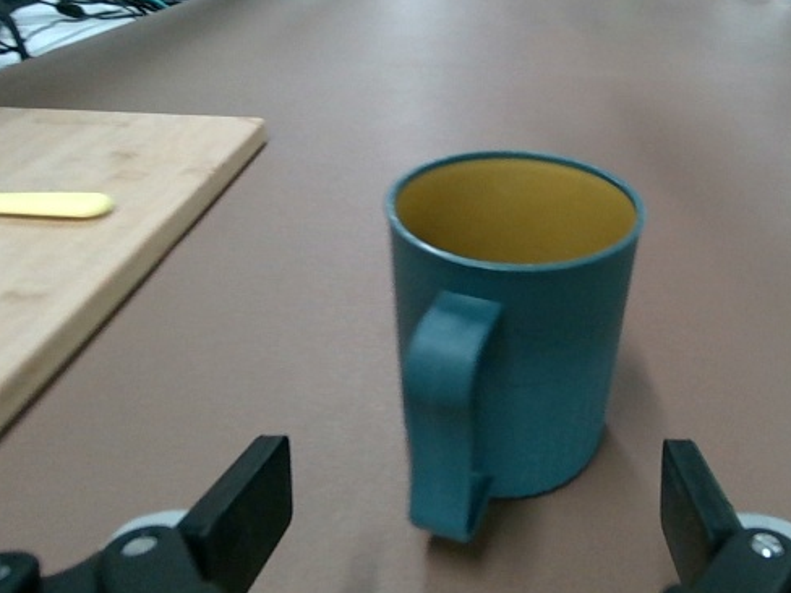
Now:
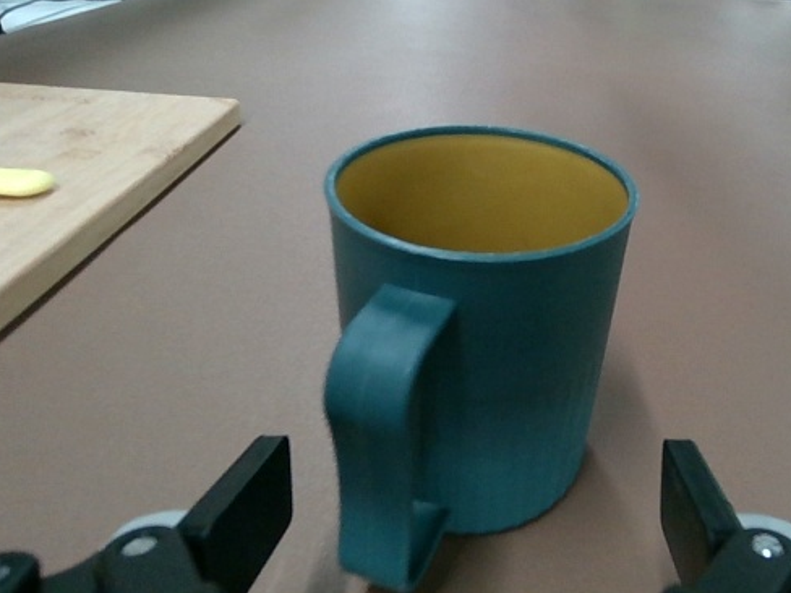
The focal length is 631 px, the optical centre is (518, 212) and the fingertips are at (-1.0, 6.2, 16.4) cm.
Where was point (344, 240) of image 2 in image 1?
[405, 254]
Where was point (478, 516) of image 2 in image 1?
[517, 482]
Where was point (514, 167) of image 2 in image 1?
[538, 187]
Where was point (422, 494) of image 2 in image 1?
[471, 462]
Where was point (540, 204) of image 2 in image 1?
[560, 214]
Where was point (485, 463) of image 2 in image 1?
[522, 437]
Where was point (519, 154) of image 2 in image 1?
[541, 175]
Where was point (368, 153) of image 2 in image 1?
[417, 178]
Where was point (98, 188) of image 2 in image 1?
[152, 207]
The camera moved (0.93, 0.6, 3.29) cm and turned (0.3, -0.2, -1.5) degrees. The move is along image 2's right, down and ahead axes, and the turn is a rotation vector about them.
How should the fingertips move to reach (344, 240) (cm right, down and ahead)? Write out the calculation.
In image 1: (405, 254)
Lens distortion: small
Corrected for the turn = (405, 254) rotated by (-0.3, 0.2, 1.5) degrees = (406, 254)
Parallax in x = 406 − 344 = 62 px
Pixels from centre = 406 − 518 = -112 px
Depth = (focal length × move right − pixels from centre × move ahead) / parallax = (631 × 0.93 − (-112) × 3.29) / 62 = (586.83 − (-368.48)) / 62 = 955.31 / 62 = 15.4 cm
Right of the camera = (x − centre x) × depth / focal length = (344 − 518) × 15.4 / 631 = -4.2 cm
Down from the camera = (y − centre y) × depth / focal length = (240 − 212) × 15.4 / 631 = 0.7 cm
Offset = (right, down, depth) − fingertips = (-4.2, 0.7, 15.4) − (-1.0, 6.2, 16.4) = (-3.2, -5.5, -1.0) cm
Is that point where the fingertips would close? no
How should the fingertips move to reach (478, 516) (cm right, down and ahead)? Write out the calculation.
In image 1: (517, 482)
Lens distortion: small
Corrected for the turn = (517, 482) rotated by (-0.3, 0.2, 1.5) degrees = (512, 486)
Parallax in x = 512 − 478 = 34 px
Pixels from centre = 512 − 518 = -6 px
Depth = (focal length × move right − pixels from centre × move ahead) / parallax = (631 × 0.93 − (-6) × 3.29) / 34 = (586.83 − (-19.74)) / 34 = 606.57 / 34 = 17.8 cm
Right of the camera = (x − centre x) × depth / focal length = (478 − 518) × 17.8 / 631 = -1.1 cm
Down from the camera = (y − centre y) × depth / focal length = (516 − 212) × 17.8 / 631 = 8.6 cm
Offset = (right, down, depth) − fingertips = (-1.1, 8.6, 17.8) − (-1.0, 6.2, 16.4) = (-0.1, 2.4, 1.4) cm
Is that point where the fingertips would close? no
